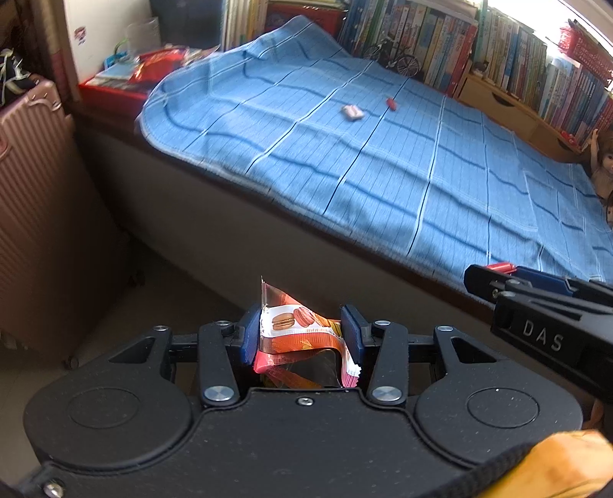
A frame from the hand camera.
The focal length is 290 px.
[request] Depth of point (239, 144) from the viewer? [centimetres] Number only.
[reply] 35.5
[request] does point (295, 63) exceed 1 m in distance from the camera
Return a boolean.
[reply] false
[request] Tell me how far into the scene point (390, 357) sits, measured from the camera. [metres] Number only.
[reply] 0.076
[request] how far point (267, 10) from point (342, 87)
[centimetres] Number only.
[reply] 39.3
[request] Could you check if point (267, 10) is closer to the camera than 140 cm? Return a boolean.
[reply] true
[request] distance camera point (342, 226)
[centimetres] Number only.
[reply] 31.8
